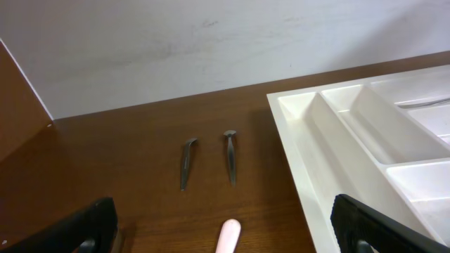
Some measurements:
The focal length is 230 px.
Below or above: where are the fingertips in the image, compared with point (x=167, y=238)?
above
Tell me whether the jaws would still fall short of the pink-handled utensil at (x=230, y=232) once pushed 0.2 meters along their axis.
no
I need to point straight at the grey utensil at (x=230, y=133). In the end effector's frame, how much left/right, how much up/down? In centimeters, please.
right: 0.8 centimeters and down: 12.8 centimeters
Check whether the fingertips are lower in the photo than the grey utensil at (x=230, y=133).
yes
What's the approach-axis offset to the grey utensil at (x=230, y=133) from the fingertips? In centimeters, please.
31.1 centimeters
